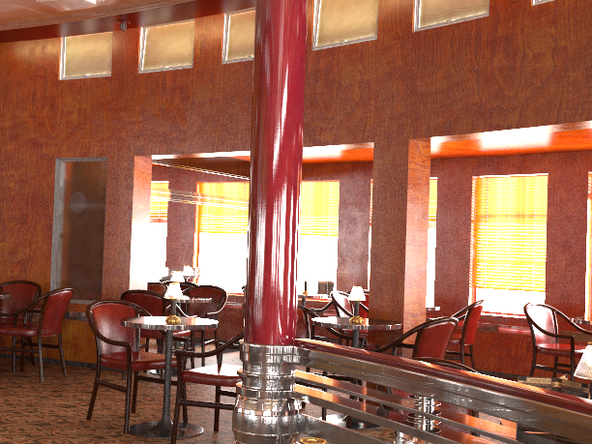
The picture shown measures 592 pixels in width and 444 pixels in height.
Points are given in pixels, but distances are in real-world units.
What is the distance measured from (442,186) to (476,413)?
6173mm

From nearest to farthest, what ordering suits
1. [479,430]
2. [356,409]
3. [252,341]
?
[479,430], [356,409], [252,341]

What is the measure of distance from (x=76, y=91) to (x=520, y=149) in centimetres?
438

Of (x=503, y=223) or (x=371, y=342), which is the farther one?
(x=503, y=223)

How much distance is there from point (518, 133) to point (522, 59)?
52 centimetres

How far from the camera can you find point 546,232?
337 inches

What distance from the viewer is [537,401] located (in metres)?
2.20

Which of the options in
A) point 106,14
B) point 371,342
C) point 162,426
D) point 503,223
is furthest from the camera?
point 503,223

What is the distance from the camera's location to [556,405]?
2.14 meters

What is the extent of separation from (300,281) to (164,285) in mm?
2119

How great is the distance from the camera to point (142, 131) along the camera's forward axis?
8075mm

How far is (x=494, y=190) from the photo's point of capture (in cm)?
898

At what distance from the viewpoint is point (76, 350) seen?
8331mm

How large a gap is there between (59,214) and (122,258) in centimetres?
95

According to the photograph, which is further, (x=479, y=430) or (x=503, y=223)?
(x=503, y=223)

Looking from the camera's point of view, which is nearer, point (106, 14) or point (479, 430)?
point (479, 430)

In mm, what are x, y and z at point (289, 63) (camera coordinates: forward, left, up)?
(3292, 25, 608)

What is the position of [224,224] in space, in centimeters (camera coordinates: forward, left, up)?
(978, 81, -3)

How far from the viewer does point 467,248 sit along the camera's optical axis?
9.07 metres

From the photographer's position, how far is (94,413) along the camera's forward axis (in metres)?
6.06

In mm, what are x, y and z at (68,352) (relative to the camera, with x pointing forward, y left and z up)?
(8376, 2245, -1287)

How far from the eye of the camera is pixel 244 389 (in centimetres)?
326

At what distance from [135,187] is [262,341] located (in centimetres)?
514
